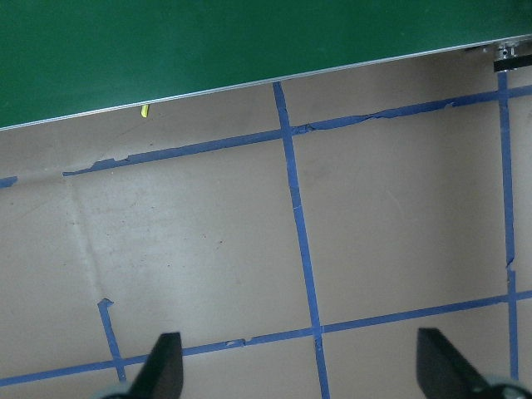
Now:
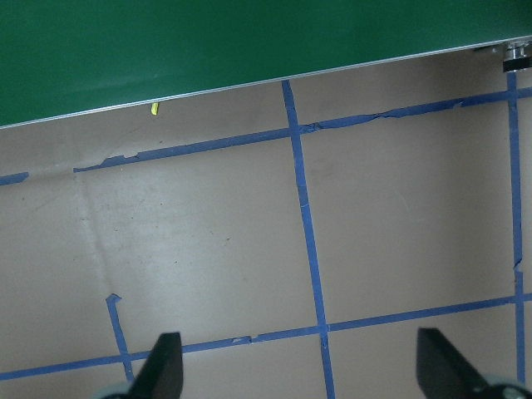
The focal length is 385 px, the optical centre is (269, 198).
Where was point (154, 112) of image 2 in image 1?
[144, 115]
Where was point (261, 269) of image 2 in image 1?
[254, 272]
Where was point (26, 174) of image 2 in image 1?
[14, 179]
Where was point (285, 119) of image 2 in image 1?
[277, 120]
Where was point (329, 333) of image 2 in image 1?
[323, 335]
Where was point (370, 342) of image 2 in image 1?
[364, 342]
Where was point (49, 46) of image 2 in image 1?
[35, 48]
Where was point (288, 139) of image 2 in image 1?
[280, 140]
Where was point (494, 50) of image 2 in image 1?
[484, 50]
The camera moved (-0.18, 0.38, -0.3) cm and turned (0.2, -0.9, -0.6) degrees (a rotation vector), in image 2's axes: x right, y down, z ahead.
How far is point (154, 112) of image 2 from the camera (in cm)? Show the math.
Same point in image 1: (144, 115)
Lens distortion: small
With the camera's turn undone = (144, 115) rotated by (-0.2, 0.9, 0.6) degrees = (152, 116)
Parallax in y = 116 − 112 = 4 px, too small to triangulate
Depth by eye ≈ 41.6 cm
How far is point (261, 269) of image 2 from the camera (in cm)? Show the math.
Same point in image 1: (254, 272)
Lens distortion: small
With the camera's turn undone = (254, 272) rotated by (-0.2, 0.9, 0.6) degrees = (259, 273)
Parallax in y = 273 − 269 = 4 px, too small to triangulate
Depth by eye ≈ 45.9 cm
